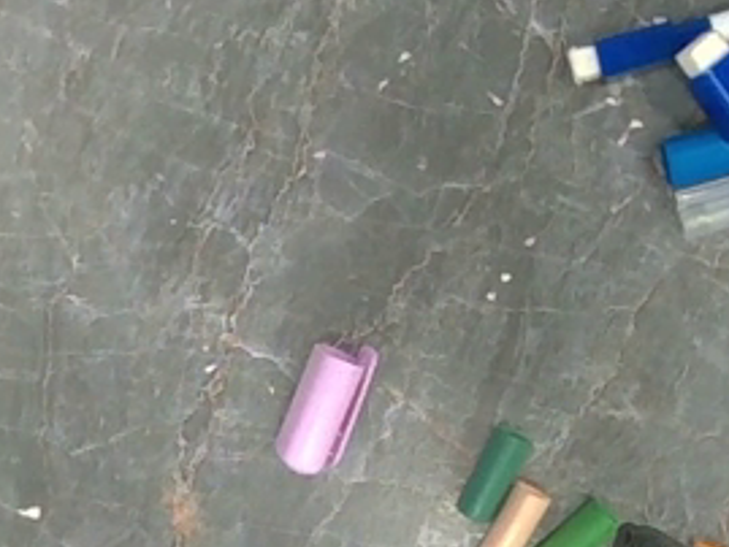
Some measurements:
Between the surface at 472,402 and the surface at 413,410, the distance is 2.0 centimeters.
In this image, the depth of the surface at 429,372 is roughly 38.3 centimeters.
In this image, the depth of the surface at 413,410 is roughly 38.3 centimeters.
